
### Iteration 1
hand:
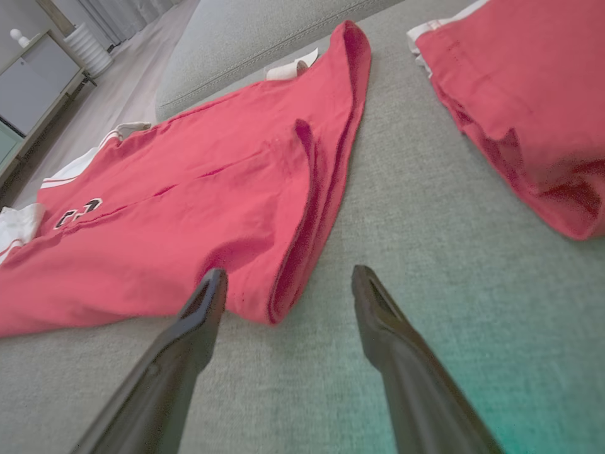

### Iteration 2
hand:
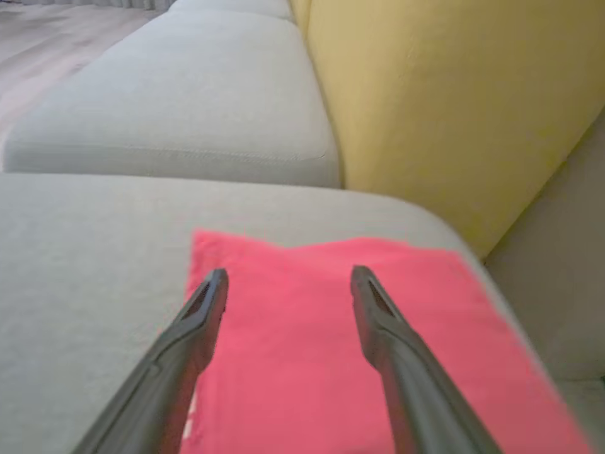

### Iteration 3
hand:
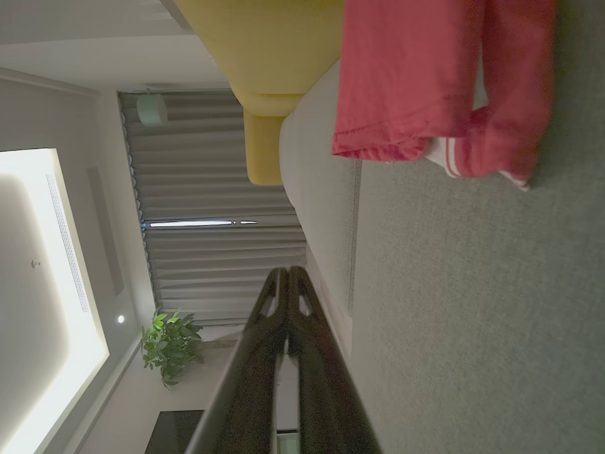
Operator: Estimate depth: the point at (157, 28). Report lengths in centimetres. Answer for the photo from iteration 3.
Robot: 152.3 cm from the camera.
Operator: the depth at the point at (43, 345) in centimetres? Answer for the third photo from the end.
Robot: 18.6 cm from the camera.
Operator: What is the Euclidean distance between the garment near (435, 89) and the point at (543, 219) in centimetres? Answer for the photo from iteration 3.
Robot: Just about 7.2 cm.
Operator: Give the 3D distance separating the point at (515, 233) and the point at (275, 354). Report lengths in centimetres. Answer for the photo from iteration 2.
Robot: Straight line: 56.6 cm.
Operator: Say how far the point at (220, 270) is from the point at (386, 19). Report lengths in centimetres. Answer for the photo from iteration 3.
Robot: Around 393.6 cm.
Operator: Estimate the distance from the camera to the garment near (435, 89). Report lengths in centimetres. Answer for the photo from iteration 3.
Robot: Somewhere near 14.3 cm.
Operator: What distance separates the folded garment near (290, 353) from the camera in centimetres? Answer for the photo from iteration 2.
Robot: About 16.9 cm from the camera.
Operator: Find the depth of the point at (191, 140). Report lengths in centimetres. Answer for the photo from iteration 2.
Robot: Roughly 47.0 cm from the viewpoint.
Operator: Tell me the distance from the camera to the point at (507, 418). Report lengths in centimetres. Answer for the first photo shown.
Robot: The camera is 8.8 cm from the point at (507, 418).
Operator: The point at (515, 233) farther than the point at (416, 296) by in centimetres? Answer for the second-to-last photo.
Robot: Something like 34.2 cm.
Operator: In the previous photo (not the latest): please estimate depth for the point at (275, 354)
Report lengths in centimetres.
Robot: Roughly 16.8 cm from the viewpoint.
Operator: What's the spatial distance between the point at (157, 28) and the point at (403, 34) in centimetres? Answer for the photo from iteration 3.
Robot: Looks like 177.5 cm.
